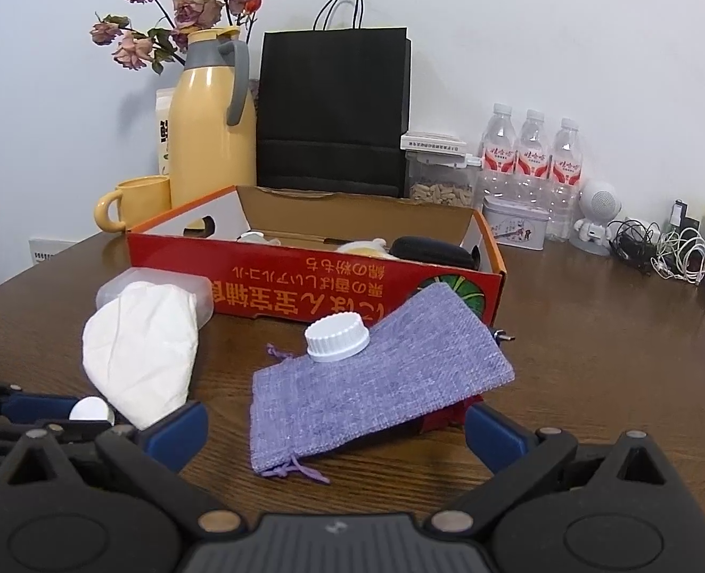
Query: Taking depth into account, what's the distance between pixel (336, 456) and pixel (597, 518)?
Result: 16.9 cm
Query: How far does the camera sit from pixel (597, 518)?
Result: 4.8 cm
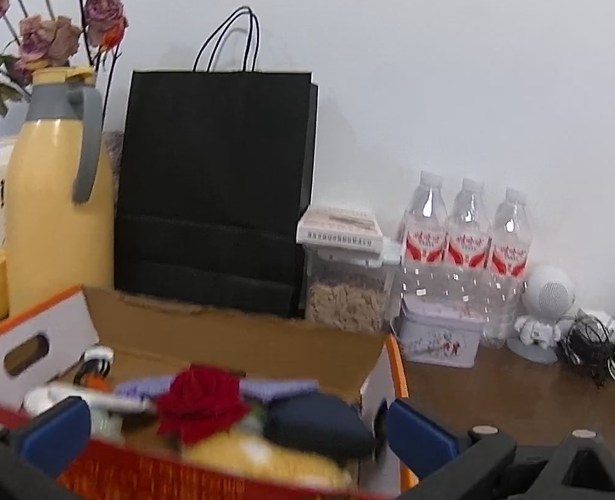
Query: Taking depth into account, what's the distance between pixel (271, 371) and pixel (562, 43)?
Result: 62.9 cm
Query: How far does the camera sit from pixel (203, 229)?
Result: 57.1 cm
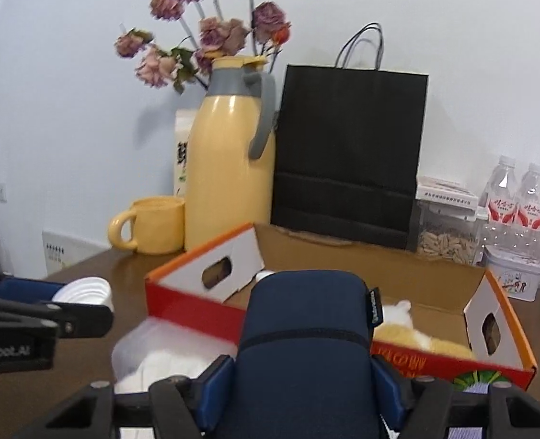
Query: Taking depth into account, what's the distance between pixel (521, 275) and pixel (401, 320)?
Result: 32.9 cm
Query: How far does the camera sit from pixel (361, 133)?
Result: 56.1 cm
